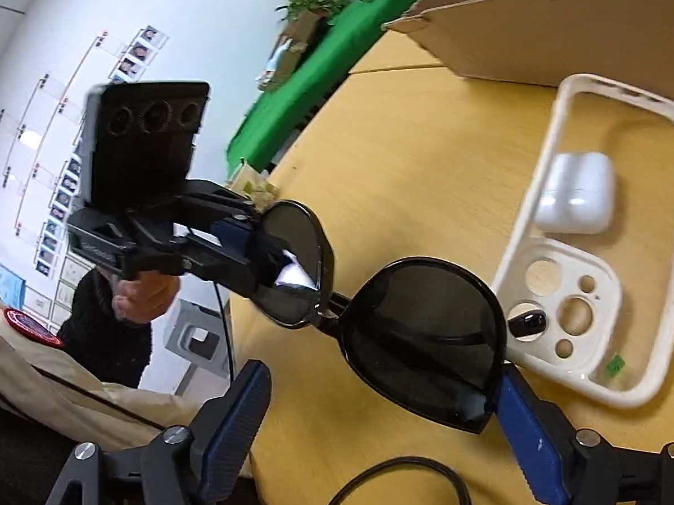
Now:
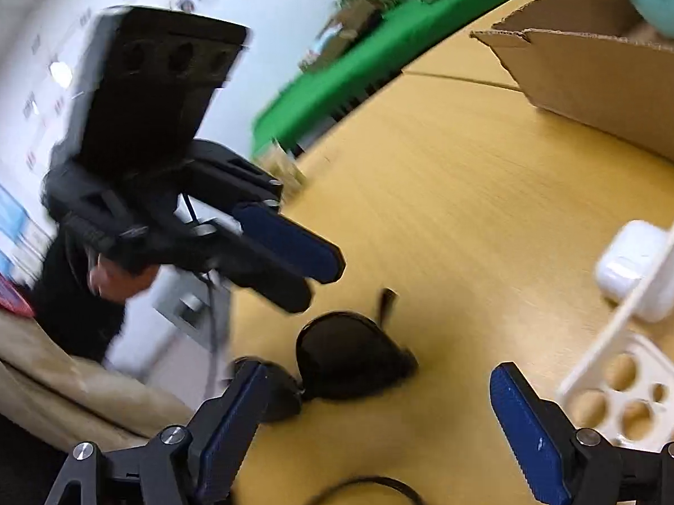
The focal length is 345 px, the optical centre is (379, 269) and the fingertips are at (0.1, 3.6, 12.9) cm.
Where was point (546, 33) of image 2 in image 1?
[441, 9]
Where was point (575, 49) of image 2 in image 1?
[469, 15]
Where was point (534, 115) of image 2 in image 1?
[461, 84]
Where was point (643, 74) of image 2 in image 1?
[528, 23]
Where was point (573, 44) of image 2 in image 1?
[465, 11]
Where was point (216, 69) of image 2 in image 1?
[187, 118]
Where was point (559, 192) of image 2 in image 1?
[479, 145]
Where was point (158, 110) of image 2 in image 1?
[148, 158]
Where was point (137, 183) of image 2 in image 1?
[136, 215]
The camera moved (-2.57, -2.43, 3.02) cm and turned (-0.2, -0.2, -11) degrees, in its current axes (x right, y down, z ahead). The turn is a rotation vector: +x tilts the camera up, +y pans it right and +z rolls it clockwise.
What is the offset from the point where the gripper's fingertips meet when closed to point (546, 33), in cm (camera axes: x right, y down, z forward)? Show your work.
In image 1: (441, 9)
Lens distortion: too large to triangulate
Depth ≈ 17.2 cm
Right of the camera ≈ 11.3 cm
Down from the camera ≈ -15.9 cm
From the fingertips = (right, down, depth) − fingertips = (11.3, -15.9, 17.2) − (0.1, 3.6, 12.9) = (11.2, -19.5, 4.3) cm
Would closing now pinch that exact spot? no
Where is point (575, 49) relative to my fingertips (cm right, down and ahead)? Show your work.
In image 1: (469, 15)
Lens distortion: too large to triangulate
Depth ≈ 16.1 cm
Right of the camera ≈ 12.7 cm
Down from the camera ≈ -14.2 cm
From the fingertips = (right, down, depth) − fingertips = (12.7, -14.2, 16.1) − (0.1, 3.6, 12.9) = (12.6, -17.8, 3.2) cm
Would closing now pinch that exact spot? no
